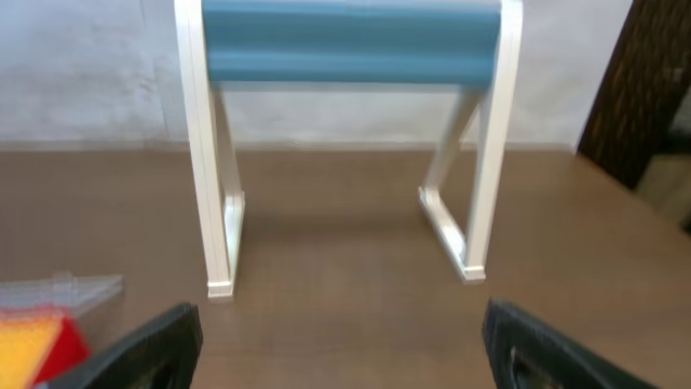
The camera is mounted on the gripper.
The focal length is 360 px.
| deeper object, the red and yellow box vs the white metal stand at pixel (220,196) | The white metal stand. |
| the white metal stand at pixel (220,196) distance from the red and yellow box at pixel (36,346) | 17 cm. |
